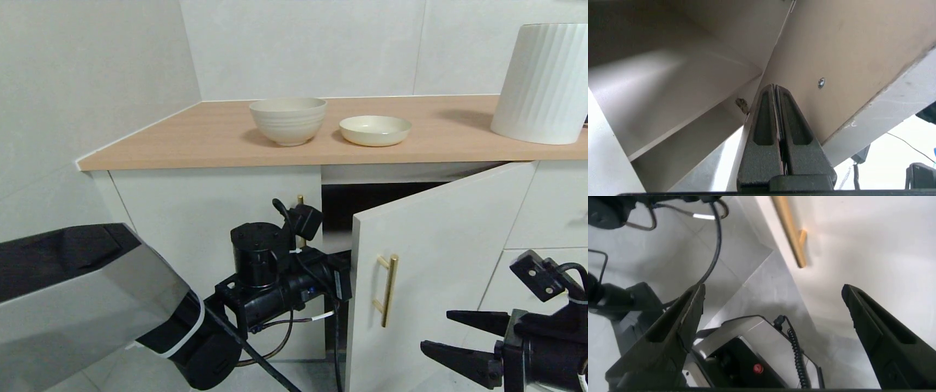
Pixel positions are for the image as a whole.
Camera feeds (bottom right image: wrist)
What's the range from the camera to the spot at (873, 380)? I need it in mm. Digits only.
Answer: 593
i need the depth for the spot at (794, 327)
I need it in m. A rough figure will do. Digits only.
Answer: 0.77
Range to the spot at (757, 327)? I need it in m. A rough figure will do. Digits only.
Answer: 0.68
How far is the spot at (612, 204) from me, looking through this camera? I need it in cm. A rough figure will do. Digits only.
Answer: 23
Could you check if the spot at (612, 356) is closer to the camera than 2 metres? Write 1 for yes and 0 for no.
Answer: 1
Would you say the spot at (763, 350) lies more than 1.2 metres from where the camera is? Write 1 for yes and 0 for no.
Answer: 0
